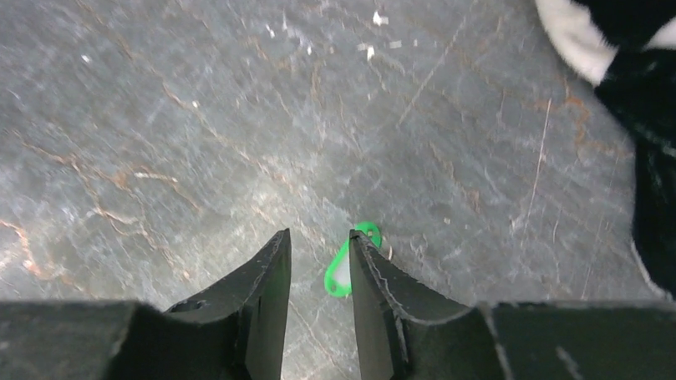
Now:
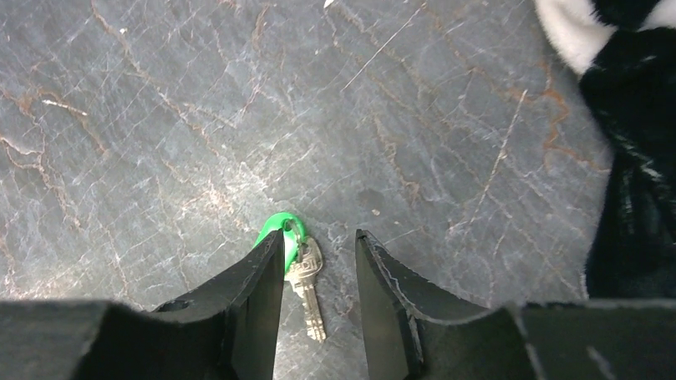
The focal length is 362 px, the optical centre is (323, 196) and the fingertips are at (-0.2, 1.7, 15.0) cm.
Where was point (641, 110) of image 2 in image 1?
[653, 105]
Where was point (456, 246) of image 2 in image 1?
[520, 238]
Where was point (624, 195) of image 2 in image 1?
[653, 173]
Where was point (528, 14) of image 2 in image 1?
[539, 40]
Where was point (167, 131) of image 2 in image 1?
[252, 183]
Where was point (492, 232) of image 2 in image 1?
[548, 221]
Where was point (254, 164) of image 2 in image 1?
[334, 198]
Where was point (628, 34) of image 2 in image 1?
[634, 53]
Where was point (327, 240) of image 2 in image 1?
[410, 252]
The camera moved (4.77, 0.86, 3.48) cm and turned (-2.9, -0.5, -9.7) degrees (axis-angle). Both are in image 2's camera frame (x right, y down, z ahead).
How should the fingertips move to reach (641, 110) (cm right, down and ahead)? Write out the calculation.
In image 1: (653, 105)
Lens distortion: small
Without the rotation = (653, 105) rotated by (2.9, 0.5, 9.7) degrees = (675, 143)
Disparity in x = 675 - 641 = 34 px
Pixels from centre = 675 - 323 = 352 px
Depth = (focal length × move right - pixels from centre × move ahead) / disparity = (362 × 4.77 - 352 × 3.48) / 34 = (1726.74 - 1224.96) / 34 = 501.78 / 34 = 14.8 cm
Right of the camera = (x - centre x) × depth / focal length = (641 - 323) × 14.8 / 362 = 13.0 cm
Down from the camera = (y - centre y) × depth / focal length = (110 - 196) × 14.8 / 362 = -3.5 cm
From the fingertips = (right, down, depth) - fingertips = (13.0, -3.5, 14.8) - (-0.2, 1.7, 15.0) = (13.2, -5.2, -0.2) cm
Would closing now pinch that exact spot? no
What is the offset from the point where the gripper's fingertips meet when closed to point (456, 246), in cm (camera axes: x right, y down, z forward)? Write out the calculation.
In image 1: (520, 238)
Lens distortion: small
Without the rotation = (520, 238) rotated by (2.9, 0.5, 9.7) degrees = (514, 252)
Disparity in x = 514 - 456 = 58 px
Pixels from centre = 514 - 323 = 191 px
Depth = (focal length × move right - pixels from centre × move ahead) / disparity = (362 × 4.77 - 191 × 3.48) / 58 = (1726.74 - 664.68) / 58 = 1062.06 / 58 = 18.3 cm
Right of the camera = (x - centre x) × depth / focal length = (456 - 323) × 18.3 / 362 = 6.7 cm
Down from the camera = (y - centre y) × depth / focal length = (246 - 196) × 18.3 / 362 = 2.5 cm
From the fingertips = (right, down, depth) - fingertips = (6.7, 2.5, 18.3) - (-0.2, 1.7, 15.0) = (6.9, 0.8, 3.3) cm
Would closing now pinch that exact spot? no
